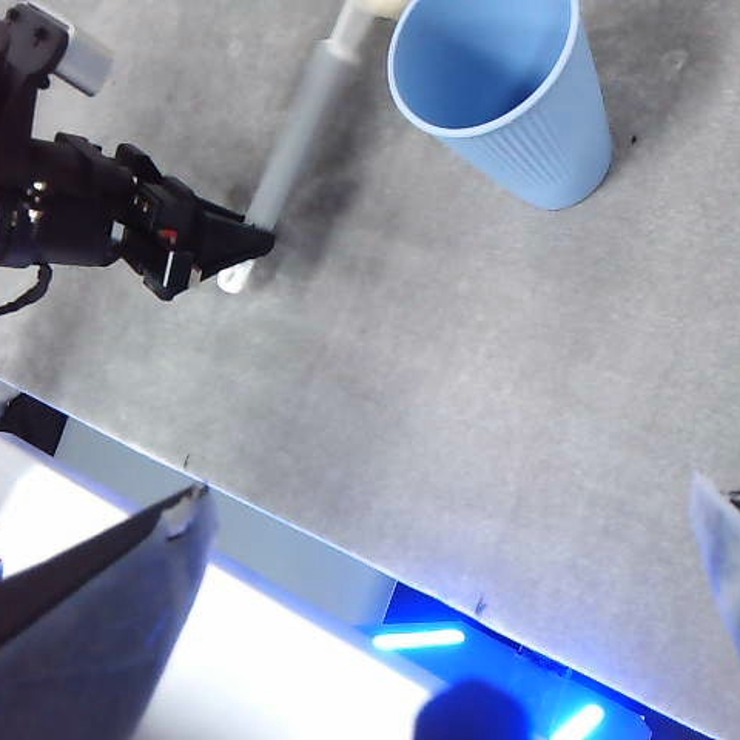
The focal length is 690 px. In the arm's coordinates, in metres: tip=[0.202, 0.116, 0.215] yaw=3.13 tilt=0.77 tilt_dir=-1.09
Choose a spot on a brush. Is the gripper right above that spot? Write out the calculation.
Brush: pixel (298, 147)
Where the gripper would land: (646, 547)
Gap right in the picture ≈ -0.201 m
Gap up in the picture ≈ 0.250 m
Picture right, in the arm's axes = (cos(yaw), sin(yaw)) = (cos(3.13), sin(3.13)) = (-1.000, 0.012)
Picture up, in the arm's axes = (-sin(yaw), cos(yaw)) = (-0.012, -1.000)
Move = gap right * picture right + gap up * picture up = -0.201 * (-1.000, 0.012) + 0.250 * (-0.012, -1.000) = (0.198, -0.252) m
Target = tip + move = (0.202, 0.116) + (0.198, -0.252) = (0.400, -0.136) m
Distance to move = sqrt(0.198^2 + (-0.252)^2) = 0.320 m
Lined up (within 0.02 m)? 0.320 >= 0.02, so no
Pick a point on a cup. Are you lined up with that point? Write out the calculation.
Cup: pixel (503, 93)
Where the gripper would land: (646, 547)
Gap right in the picture ≈ -0.051 m
Gap up in the picture ≈ 0.224 m
Picture right, in the arm's axes = (cos(yaw), sin(yaw)) = (cos(3.13), sin(3.13)) = (-1.000, 0.012)
Picture up, in the arm's axes = (-sin(yaw), cos(yaw)) = (-0.012, -1.000)
Move = gap right * picture right + gap up * picture up = -0.051 * (-1.000, 0.012) + 0.224 * (-0.012, -1.000) = (0.048, -0.225) m
Target = tip + move = (0.202, 0.116) + (0.048, -0.225) = (0.250, -0.109) m
Distance to move = sqrt(0.048^2 + (-0.225)^2) = 0.230 m
Lined up (within 0.02 m)? 0.230 >= 0.02, so no
